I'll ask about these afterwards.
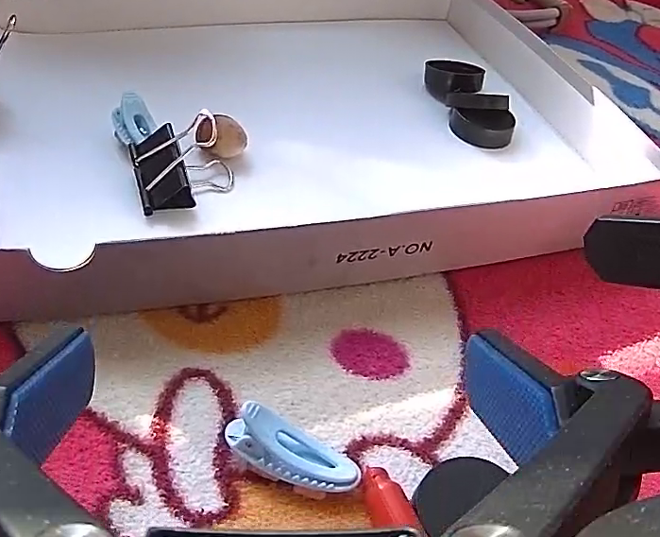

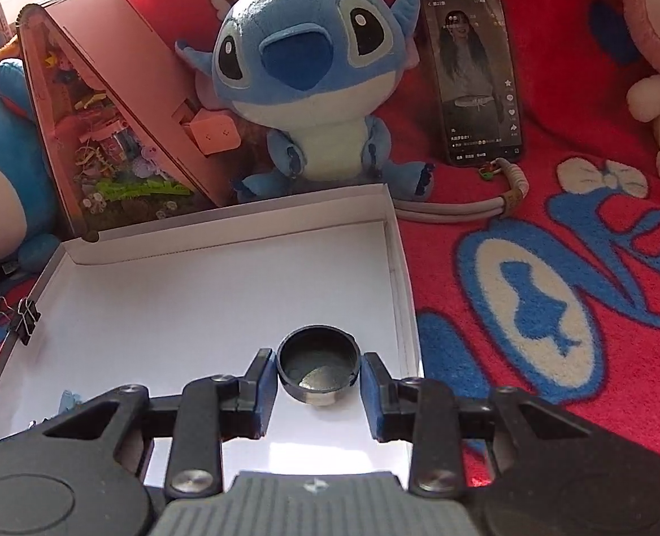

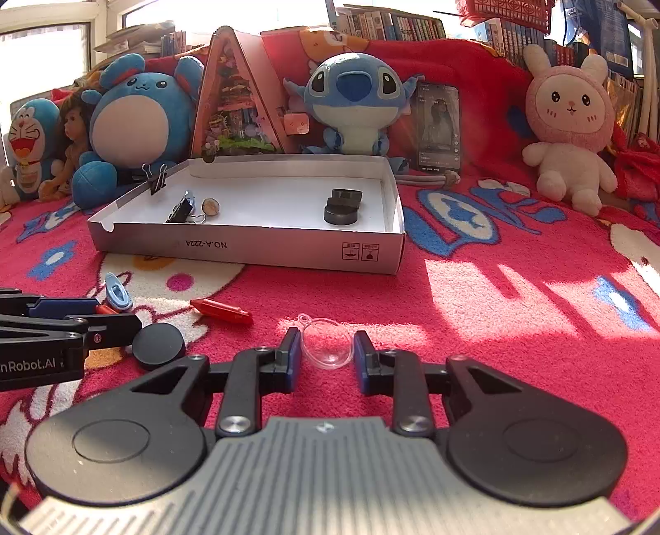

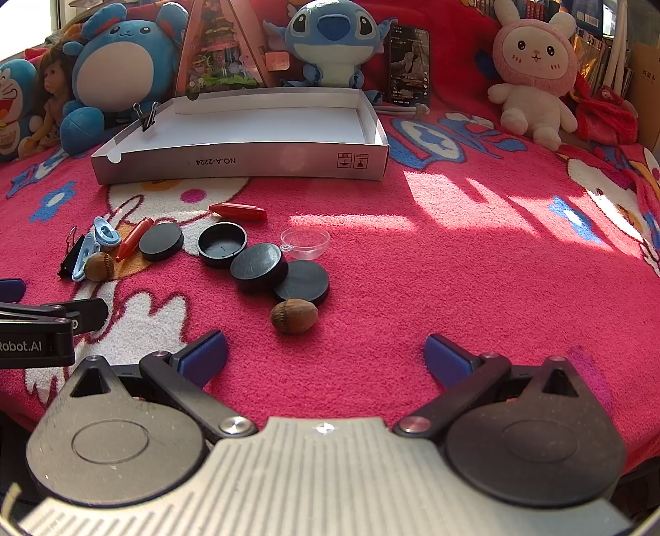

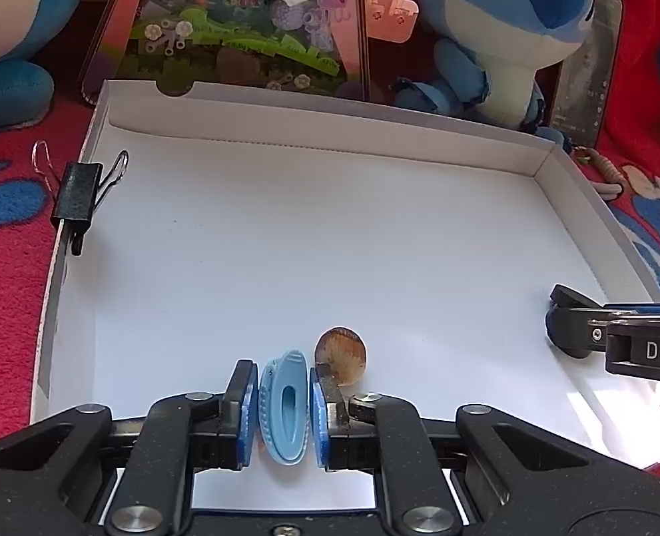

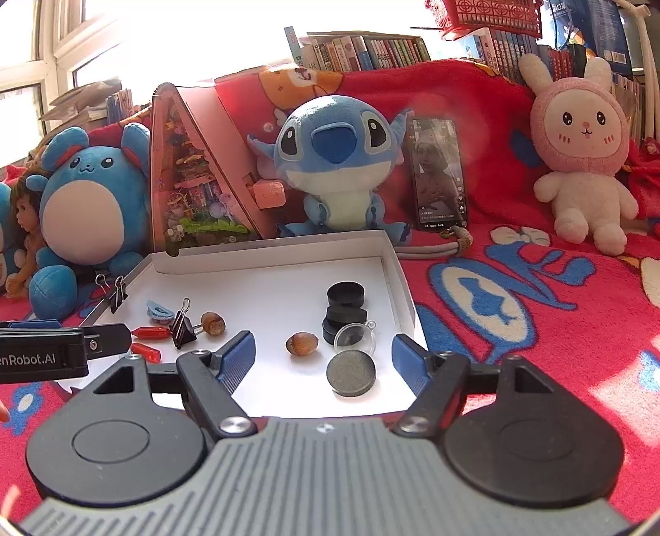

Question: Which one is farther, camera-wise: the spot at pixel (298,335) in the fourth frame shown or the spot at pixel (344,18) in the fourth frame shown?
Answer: the spot at pixel (344,18) in the fourth frame shown

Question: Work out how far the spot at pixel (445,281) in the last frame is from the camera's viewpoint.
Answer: around 287 millimeters

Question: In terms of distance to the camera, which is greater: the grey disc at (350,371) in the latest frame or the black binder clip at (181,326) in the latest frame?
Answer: the black binder clip

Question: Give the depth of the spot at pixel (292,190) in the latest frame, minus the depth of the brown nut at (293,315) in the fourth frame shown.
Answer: 230 millimeters

